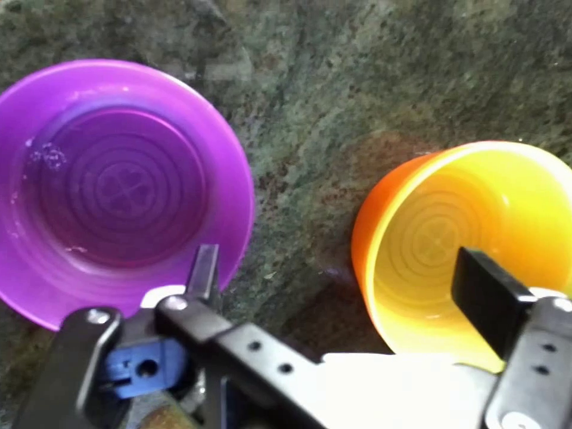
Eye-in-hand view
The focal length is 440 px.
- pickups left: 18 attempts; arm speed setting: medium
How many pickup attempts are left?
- There are 18 attempts left.
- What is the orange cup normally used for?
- It is normally used for holding a drink.
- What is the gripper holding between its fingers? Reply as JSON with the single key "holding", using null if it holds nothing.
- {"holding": null}
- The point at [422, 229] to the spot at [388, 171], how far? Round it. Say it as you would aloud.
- four centimetres
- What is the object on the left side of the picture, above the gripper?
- A purple bowl
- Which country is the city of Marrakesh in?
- Marrakesh is in Morocco.
